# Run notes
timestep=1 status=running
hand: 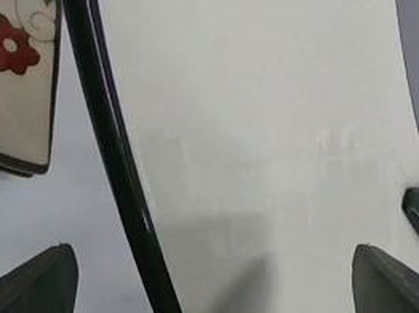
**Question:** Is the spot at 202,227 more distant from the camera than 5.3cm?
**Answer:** yes

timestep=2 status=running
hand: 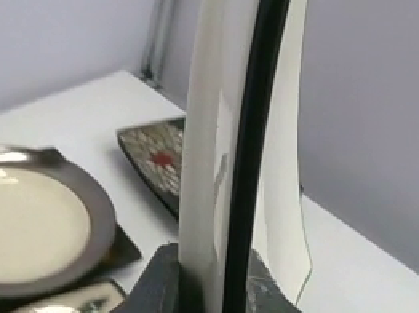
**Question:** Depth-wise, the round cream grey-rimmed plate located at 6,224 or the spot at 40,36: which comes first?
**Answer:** the round cream grey-rimmed plate located at 6,224

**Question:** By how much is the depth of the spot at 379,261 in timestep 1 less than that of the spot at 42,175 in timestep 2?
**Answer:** 60.1cm

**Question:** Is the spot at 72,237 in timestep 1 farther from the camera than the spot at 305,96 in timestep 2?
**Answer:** no

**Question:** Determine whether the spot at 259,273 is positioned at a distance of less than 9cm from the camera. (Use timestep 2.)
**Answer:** no

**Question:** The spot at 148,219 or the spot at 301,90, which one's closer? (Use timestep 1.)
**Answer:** the spot at 148,219

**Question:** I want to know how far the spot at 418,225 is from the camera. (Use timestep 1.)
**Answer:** approx. 28.2cm

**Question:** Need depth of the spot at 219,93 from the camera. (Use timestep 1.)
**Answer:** approx. 13.3cm

